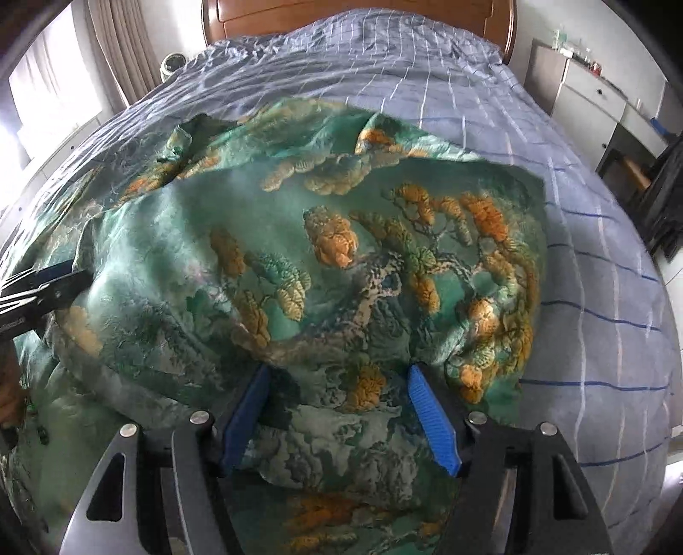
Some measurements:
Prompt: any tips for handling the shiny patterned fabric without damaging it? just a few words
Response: grip it gently and avoid snagging

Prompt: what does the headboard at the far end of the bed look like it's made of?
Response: it looks like it's made of brown wood.

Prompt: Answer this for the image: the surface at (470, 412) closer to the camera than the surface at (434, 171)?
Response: yes

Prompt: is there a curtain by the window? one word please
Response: yes

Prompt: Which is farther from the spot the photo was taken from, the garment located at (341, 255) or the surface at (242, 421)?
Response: the garment located at (341, 255)

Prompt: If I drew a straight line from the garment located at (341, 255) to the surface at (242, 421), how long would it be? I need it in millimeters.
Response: 73 mm

